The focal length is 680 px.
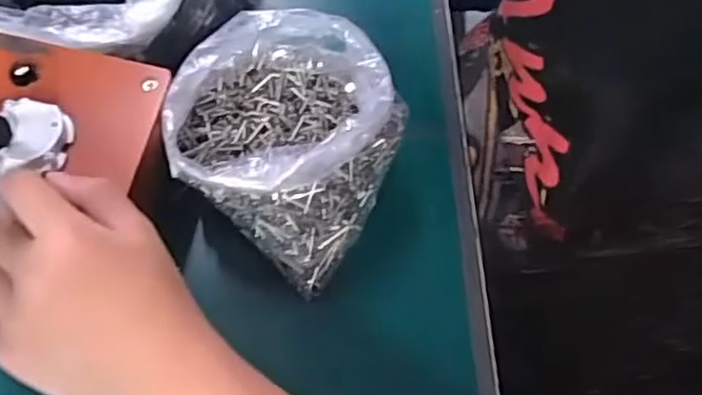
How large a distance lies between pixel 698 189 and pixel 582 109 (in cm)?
5.4

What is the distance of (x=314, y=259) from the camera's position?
0.37 m

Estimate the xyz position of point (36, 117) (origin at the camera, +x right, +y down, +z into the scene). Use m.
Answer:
(-0.160, -0.041, 0.327)

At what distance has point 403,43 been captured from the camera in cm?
42.7

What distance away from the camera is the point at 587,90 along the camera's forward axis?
264mm

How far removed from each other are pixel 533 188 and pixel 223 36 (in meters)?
0.18

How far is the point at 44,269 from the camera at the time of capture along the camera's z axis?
26.8 cm

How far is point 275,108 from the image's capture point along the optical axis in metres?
0.36

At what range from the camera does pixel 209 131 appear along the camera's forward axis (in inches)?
14.03

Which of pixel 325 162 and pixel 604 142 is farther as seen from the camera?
pixel 325 162

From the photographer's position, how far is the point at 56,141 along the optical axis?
1.058ft

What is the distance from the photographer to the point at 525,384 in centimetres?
29.8

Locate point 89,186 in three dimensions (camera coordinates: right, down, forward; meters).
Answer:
(-0.122, -0.005, 0.306)

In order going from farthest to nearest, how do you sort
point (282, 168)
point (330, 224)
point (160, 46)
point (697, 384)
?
point (160, 46) > point (330, 224) > point (282, 168) > point (697, 384)

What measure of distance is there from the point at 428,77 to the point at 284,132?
0.12 metres

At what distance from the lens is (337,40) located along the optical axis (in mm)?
346

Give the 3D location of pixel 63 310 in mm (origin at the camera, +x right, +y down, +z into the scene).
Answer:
(-113, 44, 261)

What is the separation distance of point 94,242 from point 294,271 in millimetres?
122

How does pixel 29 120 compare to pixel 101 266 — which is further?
pixel 29 120

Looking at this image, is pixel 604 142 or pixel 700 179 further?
pixel 604 142

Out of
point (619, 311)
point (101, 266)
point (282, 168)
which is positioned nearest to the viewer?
point (619, 311)

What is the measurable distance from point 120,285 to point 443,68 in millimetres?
243

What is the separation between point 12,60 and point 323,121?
0.552 ft
